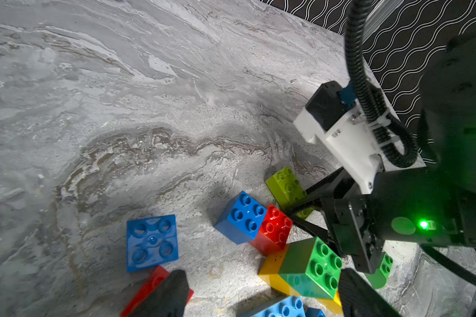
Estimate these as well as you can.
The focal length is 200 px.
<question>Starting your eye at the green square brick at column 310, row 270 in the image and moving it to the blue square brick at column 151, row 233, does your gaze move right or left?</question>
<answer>Left.</answer>
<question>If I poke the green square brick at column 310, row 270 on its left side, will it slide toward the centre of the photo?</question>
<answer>No.</answer>
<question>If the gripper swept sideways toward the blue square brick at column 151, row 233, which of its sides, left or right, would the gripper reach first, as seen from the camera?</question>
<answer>Right.</answer>
